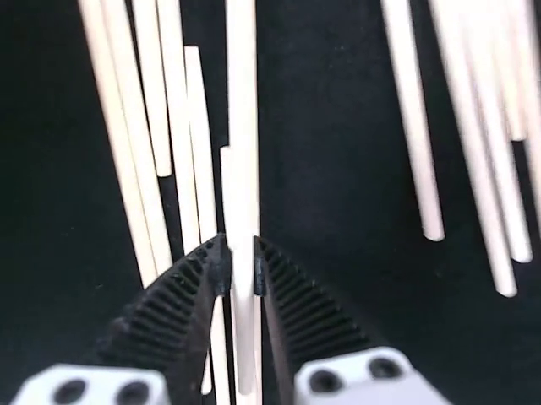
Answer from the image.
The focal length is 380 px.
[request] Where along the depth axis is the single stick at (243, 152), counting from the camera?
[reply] 119mm
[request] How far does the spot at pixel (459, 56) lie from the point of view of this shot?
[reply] 115mm
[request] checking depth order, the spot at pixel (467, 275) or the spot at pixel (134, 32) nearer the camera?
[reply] the spot at pixel (134, 32)
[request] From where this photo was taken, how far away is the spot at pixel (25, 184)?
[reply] 124mm
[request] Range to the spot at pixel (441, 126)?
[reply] 124mm
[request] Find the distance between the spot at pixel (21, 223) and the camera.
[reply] 130mm
